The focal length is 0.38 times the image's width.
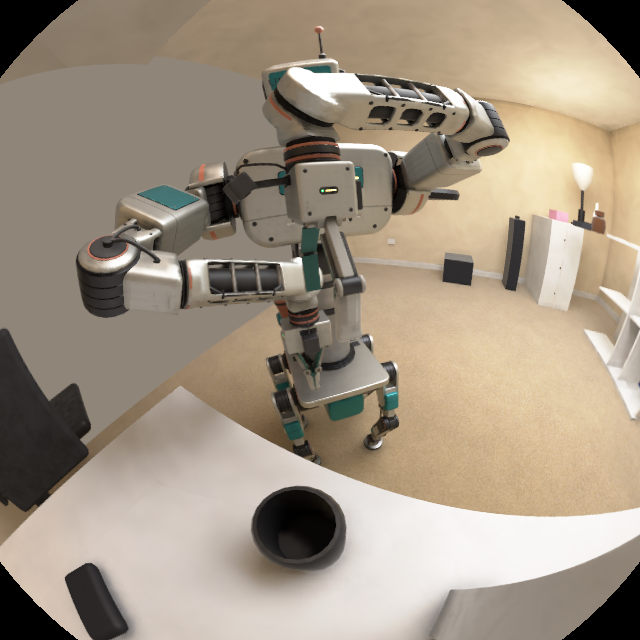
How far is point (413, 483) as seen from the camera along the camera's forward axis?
85.9 cm

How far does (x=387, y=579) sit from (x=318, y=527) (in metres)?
0.116

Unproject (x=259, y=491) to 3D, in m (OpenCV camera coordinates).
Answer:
(-0.090, 0.256, 0.290)

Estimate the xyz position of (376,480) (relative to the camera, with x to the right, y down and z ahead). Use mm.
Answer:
(256, 728, 909)

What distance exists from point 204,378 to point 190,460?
1.497 m

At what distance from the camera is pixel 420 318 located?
2141 mm

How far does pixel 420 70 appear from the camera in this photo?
1463 mm

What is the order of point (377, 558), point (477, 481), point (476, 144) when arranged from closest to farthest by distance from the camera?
point (377, 558) < point (476, 144) < point (477, 481)

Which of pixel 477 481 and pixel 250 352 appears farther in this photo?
pixel 250 352

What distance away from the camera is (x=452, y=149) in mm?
347

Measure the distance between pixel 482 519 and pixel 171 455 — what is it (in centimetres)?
51.6

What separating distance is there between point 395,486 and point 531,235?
139.44 inches

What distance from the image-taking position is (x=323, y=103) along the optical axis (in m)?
0.167

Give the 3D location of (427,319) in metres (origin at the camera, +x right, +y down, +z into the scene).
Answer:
(1.005, -0.005, 2.111)

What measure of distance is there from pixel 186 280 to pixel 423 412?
1337mm

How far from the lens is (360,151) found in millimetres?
489

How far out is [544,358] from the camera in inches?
53.15

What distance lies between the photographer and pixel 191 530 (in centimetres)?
21.9

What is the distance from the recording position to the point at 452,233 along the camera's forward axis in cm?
299.6

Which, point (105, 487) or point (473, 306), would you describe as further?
point (473, 306)

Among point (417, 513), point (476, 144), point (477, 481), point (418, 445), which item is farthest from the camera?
point (418, 445)

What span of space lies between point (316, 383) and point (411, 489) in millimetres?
771
